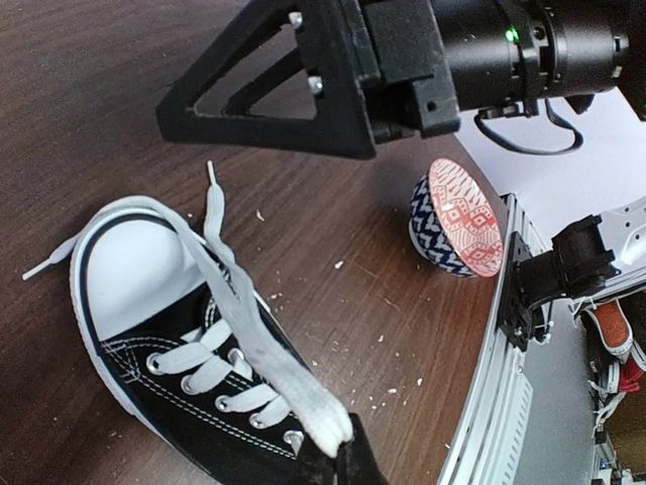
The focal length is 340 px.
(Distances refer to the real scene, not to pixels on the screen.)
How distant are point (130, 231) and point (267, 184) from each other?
122 mm

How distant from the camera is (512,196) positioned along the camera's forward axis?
0.565m

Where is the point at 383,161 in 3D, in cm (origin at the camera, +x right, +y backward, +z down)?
(5.3, -33.9, -9.4)

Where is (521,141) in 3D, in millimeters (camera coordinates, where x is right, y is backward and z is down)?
(322, -495, -188)

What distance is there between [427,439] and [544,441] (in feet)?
0.845

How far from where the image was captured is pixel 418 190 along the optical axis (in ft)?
0.924

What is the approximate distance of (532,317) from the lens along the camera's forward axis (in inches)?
16.10

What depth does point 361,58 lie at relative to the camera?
82 millimetres

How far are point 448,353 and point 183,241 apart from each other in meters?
0.249

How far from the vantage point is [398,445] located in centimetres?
22.3

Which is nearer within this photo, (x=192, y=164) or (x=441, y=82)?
(x=441, y=82)

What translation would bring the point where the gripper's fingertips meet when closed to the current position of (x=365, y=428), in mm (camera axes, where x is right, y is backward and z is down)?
(23, -120, 69)

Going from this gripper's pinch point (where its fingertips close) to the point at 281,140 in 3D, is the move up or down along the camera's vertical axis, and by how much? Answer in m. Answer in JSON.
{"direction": "up", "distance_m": 0.087}

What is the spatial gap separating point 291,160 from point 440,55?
0.621 ft

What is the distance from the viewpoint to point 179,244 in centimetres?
14.6

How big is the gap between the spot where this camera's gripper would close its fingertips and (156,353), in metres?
0.079

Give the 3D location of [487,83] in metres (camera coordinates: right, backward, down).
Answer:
(0.060, -0.110, -0.065)

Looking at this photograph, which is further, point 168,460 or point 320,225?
point 320,225

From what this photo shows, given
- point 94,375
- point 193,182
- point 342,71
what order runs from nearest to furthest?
point 342,71
point 94,375
point 193,182

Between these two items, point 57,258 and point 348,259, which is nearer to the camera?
point 57,258

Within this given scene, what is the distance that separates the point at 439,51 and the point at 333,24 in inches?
1.26

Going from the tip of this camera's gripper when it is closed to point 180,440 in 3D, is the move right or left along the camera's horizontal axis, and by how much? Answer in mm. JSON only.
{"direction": "left", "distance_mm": 67}

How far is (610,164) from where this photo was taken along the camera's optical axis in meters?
0.446

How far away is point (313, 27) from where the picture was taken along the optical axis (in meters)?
0.082

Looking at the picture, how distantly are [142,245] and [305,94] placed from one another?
235 mm

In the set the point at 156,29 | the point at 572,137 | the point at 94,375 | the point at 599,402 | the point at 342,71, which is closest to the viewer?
the point at 342,71

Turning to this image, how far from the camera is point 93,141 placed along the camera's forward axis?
0.553 ft
